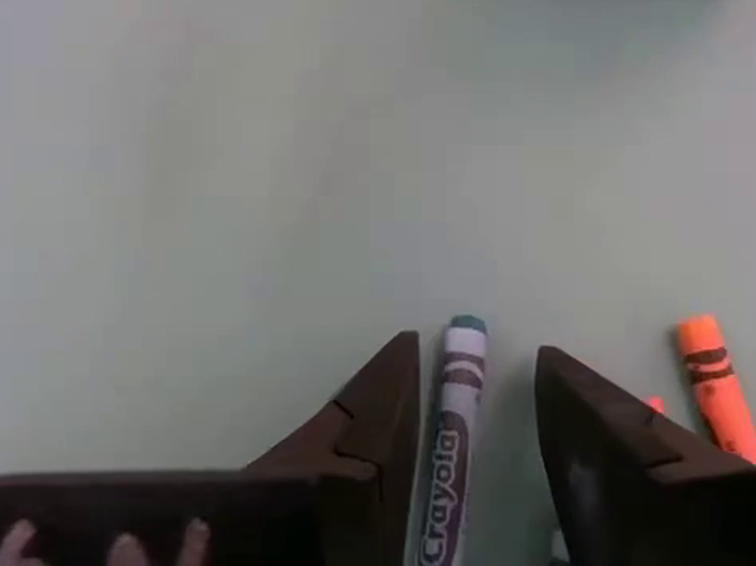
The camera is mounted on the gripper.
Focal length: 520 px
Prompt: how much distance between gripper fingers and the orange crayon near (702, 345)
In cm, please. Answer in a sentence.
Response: I'd put it at 4.8 cm.

